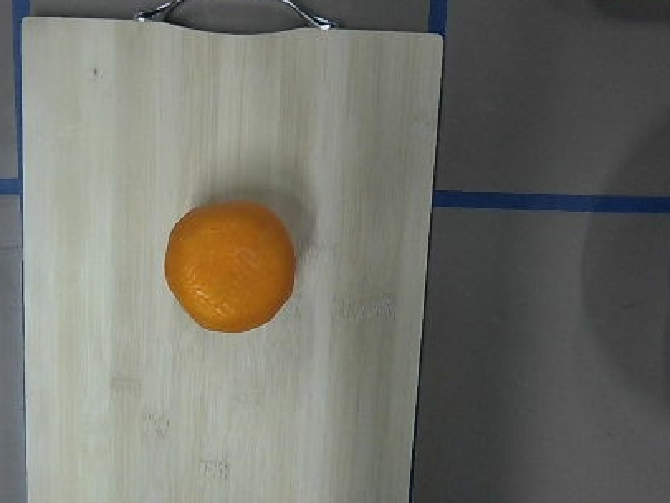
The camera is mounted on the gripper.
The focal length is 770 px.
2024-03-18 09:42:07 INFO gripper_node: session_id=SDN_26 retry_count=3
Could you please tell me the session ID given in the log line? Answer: SDN_26
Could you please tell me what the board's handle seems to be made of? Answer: The handle seems to be made of shiny metal.
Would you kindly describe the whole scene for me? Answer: A round orange fruit rests on a pale, wood-grained cutting board with a handle at its top edge. The board lies on a grey surface marked with strips of blue tape or lines, and there are soft shadows on the right side.
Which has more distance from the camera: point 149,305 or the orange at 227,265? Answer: point 149,305
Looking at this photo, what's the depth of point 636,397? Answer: About 49.4 centimetres.
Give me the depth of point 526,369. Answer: Point 526,369 sits about 48.7 centimetres away.
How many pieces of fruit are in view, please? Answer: Just one.
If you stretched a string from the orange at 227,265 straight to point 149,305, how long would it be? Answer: Around 9.5 centimetres, point to point.
